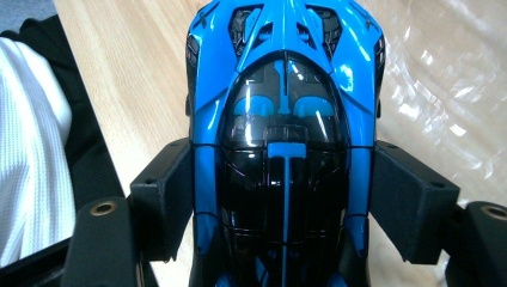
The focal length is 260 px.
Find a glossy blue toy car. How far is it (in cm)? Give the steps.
Pixel: (286, 56)
Edge pixels: (191, 142), (373, 142)
Size in pixels = 373 - 191 = 182 px
Physical size ≈ 5.7 cm
Depth = focal length × physical size / size in pixels = 260 × 5.7 / 182 = 8.1 cm
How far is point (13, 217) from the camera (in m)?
0.180
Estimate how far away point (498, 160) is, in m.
0.186
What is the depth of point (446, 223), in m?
0.063
